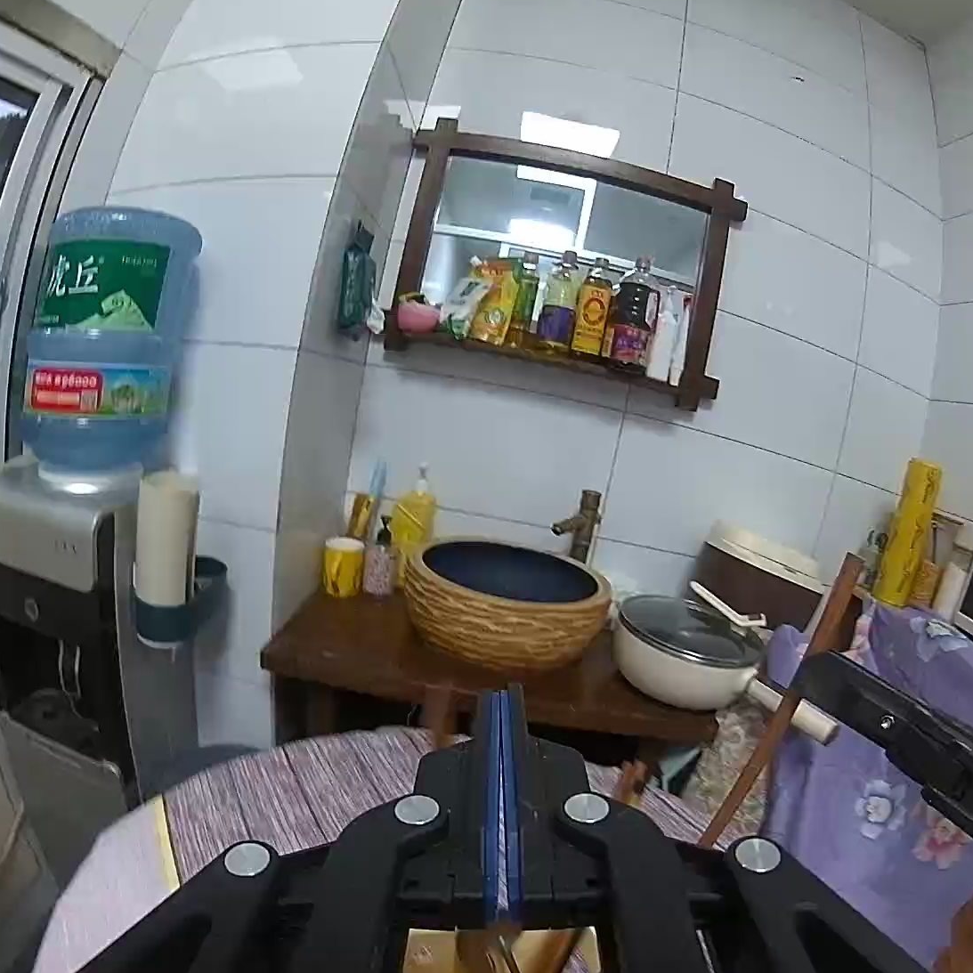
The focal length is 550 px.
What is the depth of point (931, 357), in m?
1.103
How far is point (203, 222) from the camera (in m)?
0.687
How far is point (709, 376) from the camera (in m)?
1.148
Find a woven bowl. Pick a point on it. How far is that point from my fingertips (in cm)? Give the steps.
Where the fingertips would meet: pixel (497, 704), depth ~ 13.1 cm
Woven bowl: pixel (469, 612), depth ~ 85.6 cm
Ahead = object depth - fingertip depth = 85.6 - 13.1 = 72.5 cm
Right of the fingertips ~ -4.5 cm
Down from the fingertips ~ 4.4 cm
Total distance = sqrt(ahead**2 + right**2 + down**2) = sqrt(72.5**2 + (-4.5)**2 + 4.4**2) = 72.8 cm
